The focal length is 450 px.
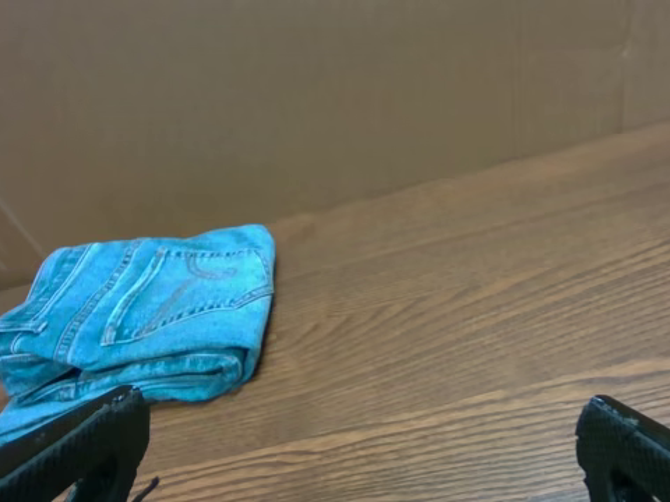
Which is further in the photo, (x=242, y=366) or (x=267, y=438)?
(x=242, y=366)

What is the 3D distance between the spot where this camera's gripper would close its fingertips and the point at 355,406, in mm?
233

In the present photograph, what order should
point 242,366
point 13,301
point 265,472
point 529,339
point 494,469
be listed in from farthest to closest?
point 13,301, point 242,366, point 529,339, point 265,472, point 494,469

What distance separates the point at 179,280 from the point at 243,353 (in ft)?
0.42

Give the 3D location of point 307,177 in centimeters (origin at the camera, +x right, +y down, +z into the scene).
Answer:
(-3.5, -9.7, 60.3)

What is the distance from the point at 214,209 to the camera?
62.4cm

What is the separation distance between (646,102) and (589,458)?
637 mm

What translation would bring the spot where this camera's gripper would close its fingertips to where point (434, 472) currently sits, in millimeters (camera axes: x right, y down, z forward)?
(52, 94, 162)

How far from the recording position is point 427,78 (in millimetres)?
543

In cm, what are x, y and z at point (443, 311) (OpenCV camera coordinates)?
(9.1, 5.1, 37.5)

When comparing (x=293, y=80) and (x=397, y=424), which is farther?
(x=293, y=80)

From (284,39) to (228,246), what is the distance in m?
0.24

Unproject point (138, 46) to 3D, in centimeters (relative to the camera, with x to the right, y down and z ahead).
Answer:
(-21.7, -22.7, 51.7)

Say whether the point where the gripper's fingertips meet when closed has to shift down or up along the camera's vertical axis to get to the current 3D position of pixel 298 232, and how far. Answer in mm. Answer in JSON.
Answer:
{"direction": "up", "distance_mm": 58}

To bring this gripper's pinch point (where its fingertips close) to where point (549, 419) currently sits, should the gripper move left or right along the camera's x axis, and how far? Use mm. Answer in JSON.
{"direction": "right", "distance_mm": 123}

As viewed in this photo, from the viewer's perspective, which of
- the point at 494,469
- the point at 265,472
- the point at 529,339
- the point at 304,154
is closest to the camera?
the point at 494,469

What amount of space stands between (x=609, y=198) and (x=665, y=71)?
0.24 metres

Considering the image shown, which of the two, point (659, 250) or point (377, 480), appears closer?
point (377, 480)

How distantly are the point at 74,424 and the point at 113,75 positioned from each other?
55.1cm

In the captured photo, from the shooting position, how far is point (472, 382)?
0.30 meters

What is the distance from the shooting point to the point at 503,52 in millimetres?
529

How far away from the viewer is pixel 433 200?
56.1 centimetres

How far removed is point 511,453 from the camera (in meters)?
0.25

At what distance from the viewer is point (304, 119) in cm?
56.4

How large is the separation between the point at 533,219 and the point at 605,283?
4.96 inches

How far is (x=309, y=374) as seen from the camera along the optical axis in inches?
14.01

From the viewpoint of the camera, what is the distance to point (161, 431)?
348mm
